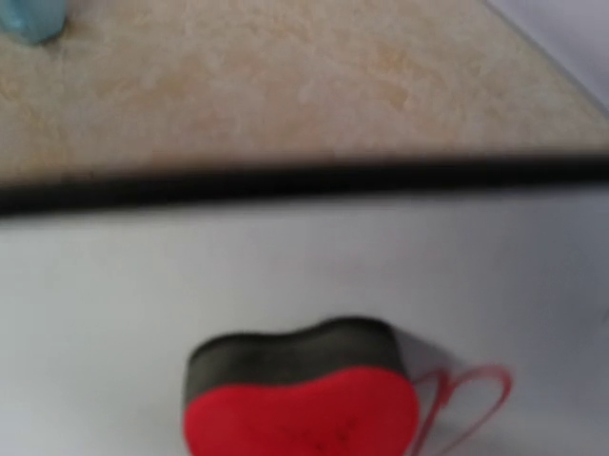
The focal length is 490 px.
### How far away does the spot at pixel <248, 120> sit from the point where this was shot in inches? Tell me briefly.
15.6 inches.

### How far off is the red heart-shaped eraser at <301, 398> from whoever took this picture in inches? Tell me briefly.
Close to 2.7 inches.

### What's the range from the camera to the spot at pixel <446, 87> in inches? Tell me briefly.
Depth: 17.2 inches.

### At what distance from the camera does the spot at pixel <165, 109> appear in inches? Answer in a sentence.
It's about 15.4 inches away.

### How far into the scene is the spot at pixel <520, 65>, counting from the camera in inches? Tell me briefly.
Maybe 18.3 inches.

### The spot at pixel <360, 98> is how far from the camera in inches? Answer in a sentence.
It's roughly 16.5 inches from the lens.

